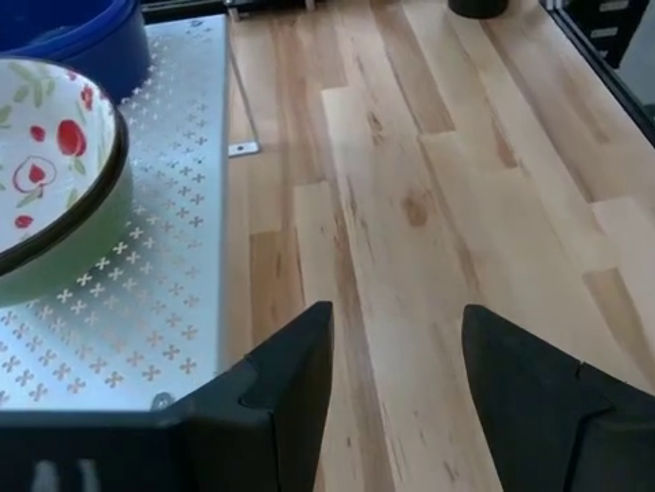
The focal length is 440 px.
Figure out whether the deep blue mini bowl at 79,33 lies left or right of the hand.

left

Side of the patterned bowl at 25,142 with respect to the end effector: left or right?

left

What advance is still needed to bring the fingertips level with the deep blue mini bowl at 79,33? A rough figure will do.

7 inches

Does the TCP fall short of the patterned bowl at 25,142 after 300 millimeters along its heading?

no

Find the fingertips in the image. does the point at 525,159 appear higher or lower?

higher

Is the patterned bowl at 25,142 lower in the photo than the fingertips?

no

